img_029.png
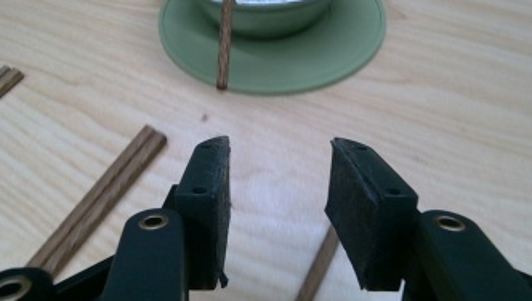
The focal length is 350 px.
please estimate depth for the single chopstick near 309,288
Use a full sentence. The single chopstick near 309,288 sits 148 mm from the camera.
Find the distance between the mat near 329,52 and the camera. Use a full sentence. Along the camera's viewing axis, the mat near 329,52 is 226 mm out.
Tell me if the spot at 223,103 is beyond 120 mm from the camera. yes
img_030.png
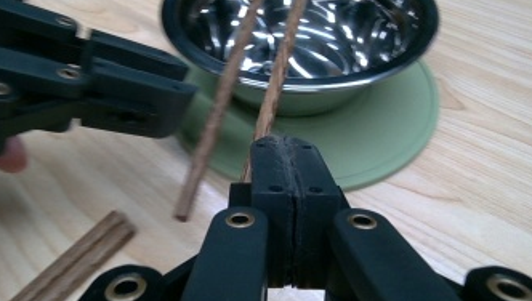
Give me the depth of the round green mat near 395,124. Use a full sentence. Seen from the camera, the round green mat near 395,124 lies at a depth of 189 mm.
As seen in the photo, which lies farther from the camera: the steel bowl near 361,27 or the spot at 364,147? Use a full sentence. Between the steel bowl near 361,27 and the spot at 364,147, the object deeper in the scene is the steel bowl near 361,27.
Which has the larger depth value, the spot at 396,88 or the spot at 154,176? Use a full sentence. Of the spot at 396,88 and the spot at 154,176, the one sitting further away is the spot at 396,88.
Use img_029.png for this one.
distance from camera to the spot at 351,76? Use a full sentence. The depth at the spot at 351,76 is 219 mm.
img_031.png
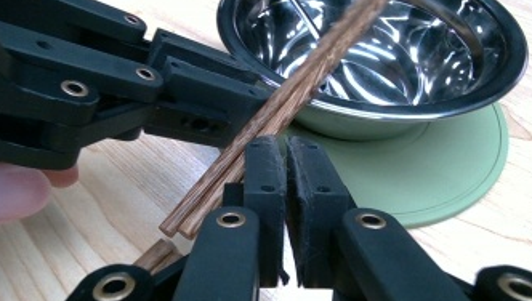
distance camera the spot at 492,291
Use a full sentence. From the lens, the spot at 492,291 is about 52 mm away.
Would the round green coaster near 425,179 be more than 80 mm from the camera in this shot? yes
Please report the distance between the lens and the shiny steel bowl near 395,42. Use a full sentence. The depth at the shiny steel bowl near 395,42 is 200 mm.
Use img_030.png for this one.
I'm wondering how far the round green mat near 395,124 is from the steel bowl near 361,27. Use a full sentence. The estimated distance from the round green mat near 395,124 to the steel bowl near 361,27 is 63 mm.
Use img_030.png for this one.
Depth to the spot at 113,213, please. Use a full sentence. The spot at 113,213 lies at roughly 152 mm from the camera.
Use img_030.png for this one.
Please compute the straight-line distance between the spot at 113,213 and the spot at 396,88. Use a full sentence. The spot at 113,213 and the spot at 396,88 are 166 mm apart.
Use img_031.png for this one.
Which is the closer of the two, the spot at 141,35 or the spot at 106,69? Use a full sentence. Between the spot at 141,35 and the spot at 106,69, the lens is nearest to the spot at 106,69.
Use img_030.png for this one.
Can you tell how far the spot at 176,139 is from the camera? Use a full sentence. The z-distance from the camera to the spot at 176,139 is 187 mm.
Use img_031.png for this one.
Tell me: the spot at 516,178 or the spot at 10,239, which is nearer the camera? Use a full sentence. Between the spot at 516,178 and the spot at 10,239, the one that comes first in depth is the spot at 10,239.
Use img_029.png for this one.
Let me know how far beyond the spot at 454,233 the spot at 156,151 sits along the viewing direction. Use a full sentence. Relative to the spot at 454,233, the spot at 156,151 is further back by 119 mm.
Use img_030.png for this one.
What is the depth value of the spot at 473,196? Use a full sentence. The distance between the camera and the spot at 473,196 comes out to 166 mm.
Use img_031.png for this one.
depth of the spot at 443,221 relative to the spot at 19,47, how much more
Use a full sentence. Along the viewing axis, the spot at 443,221 lies beyond the spot at 19,47 by 86 mm.
